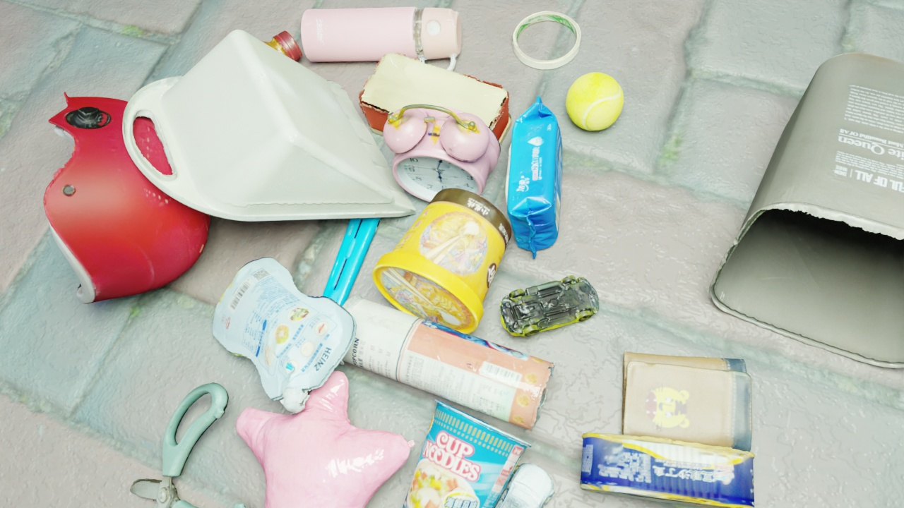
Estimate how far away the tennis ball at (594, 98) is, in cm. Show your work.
Opposite edges: (594, 72), (594, 131)
True size ≈ 6.9 cm
Size in pixels = 131 - 72 = 59 px
Focal length ≈ 650 px
Distance from the camera = focal length · true size / size in pixels = 650 · 6.9 / 59 = 76.0 cm
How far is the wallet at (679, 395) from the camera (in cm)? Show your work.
Opposite edges: (622, 401), (751, 401)
True size ≈ 12.2 cm
Size in pixels = 751 - 622 = 129 px
Distance from the camera = focal length · true size / size in pixels = 650 · 12.2 / 129 = 61.5 cm
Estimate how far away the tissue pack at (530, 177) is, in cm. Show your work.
Opposite edges: (534, 101), (534, 258)
True size ≈ 17.0 cm
Size in pixels = 258 - 101 = 157 px
Distance from the camera = focal length · true size / size in pixels = 650 · 17.0 / 157 = 70.4 cm
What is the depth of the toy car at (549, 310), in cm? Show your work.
Opposite edges: (501, 319), (596, 293)
True size ≈ 10.3 cm
Size in pixels = √((596 - 501)² + (319 - 293)²) = 98 px
Distance from the camera = focal length · true size / size in pixels = 650 · 10.3 / 98 = 68.3 cm
